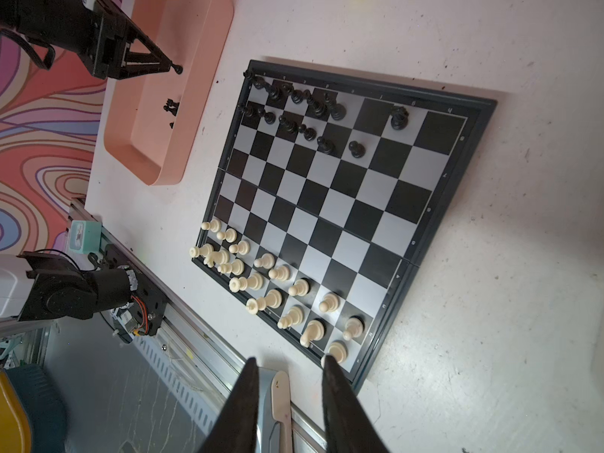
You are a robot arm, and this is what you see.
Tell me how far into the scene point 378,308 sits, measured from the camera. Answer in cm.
22.5
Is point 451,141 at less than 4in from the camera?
no
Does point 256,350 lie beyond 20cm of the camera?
yes
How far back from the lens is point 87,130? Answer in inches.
21.8
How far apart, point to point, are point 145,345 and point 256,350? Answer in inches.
9.5
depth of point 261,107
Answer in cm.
28.8
